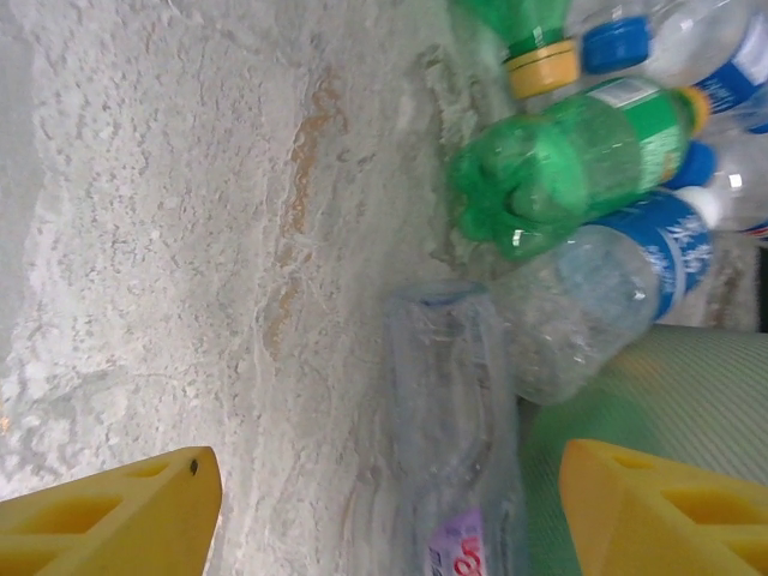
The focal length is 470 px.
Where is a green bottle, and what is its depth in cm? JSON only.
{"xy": [545, 173], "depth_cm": 18.8}
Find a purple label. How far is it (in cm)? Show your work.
Position in the image: (457, 549)
Edges: (430, 542), (483, 542)
Apparent size = 483 - 430 = 53 px
Actual size ≈ 2.1 cm
Distance from the camera = focal length · actual size / apparent size = 470 · 2.1 / 53 = 18.6 cm
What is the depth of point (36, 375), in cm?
15.8
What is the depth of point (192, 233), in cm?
17.8
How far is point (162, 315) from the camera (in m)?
0.175
